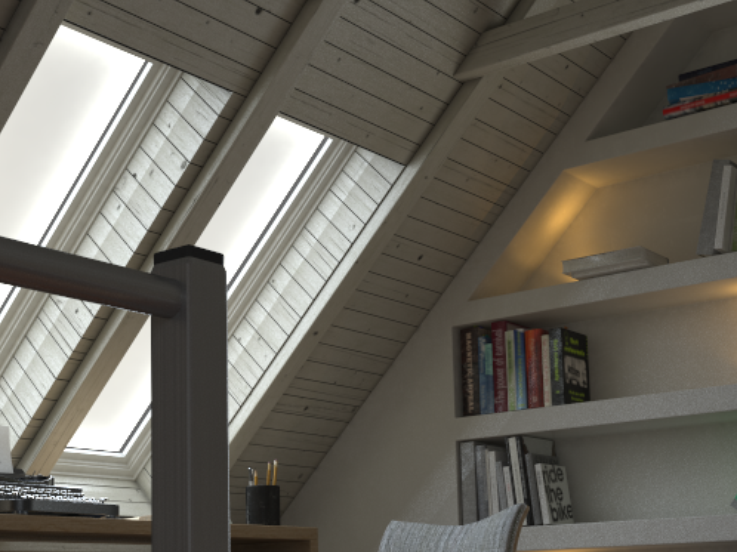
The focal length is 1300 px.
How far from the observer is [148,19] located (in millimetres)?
2608

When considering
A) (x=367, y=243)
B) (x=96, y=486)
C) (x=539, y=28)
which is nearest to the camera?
(x=539, y=28)

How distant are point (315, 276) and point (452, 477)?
0.71 meters

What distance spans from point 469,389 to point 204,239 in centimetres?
87

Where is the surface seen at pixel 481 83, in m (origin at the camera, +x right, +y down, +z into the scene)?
(0.28, -0.47, 3.27)

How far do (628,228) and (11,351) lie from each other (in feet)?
5.64

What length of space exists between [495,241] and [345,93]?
33.3 inches

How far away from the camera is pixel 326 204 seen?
3.48m

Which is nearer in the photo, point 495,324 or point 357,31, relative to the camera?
point 357,31

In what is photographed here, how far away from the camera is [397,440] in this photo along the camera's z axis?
380cm

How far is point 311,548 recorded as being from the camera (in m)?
3.32

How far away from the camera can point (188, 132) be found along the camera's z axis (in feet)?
9.56

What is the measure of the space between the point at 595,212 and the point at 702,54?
1.69ft

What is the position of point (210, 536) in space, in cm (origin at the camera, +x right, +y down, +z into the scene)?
(-9, 15, 73)

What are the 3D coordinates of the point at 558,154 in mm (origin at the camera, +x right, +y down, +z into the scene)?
(525, -330, 3651)

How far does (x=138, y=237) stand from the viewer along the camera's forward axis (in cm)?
296

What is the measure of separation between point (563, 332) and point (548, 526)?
53cm

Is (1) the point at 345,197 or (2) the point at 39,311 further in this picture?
(1) the point at 345,197

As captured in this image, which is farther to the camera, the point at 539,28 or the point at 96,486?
the point at 96,486

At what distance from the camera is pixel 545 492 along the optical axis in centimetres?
350

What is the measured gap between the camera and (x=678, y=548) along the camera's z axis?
343cm

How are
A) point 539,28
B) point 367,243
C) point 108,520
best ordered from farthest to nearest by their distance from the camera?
point 367,243
point 539,28
point 108,520

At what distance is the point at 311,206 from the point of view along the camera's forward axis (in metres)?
3.50
